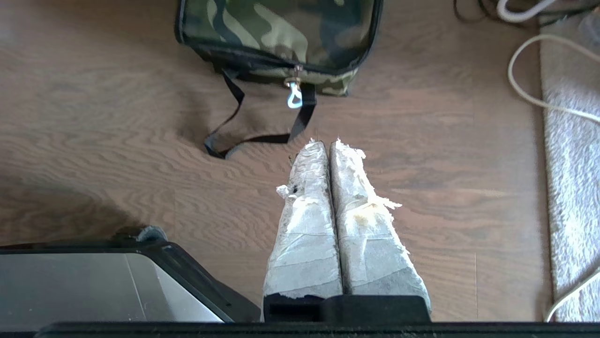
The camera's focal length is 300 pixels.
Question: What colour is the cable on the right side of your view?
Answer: White

Question: camera to the camouflage bag at column 281, row 33 longer than camera to pixel column 387, row 72?
Answer: No.

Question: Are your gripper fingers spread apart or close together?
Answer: My gripper fingers are close together.

Question: Camera-to-pixel column 14, row 288 range?
Answer: 38.1 cm.

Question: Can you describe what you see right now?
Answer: I see my two worn, tape-wrapped gripper fingers over a brown wood-look floor, with a camouflage bag ahead, a pale rug and a white cable on the right, and a dark-edged grey object at the lower left.

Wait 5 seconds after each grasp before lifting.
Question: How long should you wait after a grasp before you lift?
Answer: I should wait 5 seconds after each grasp before lifting.

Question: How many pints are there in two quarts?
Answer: There are four pints in two quarts.

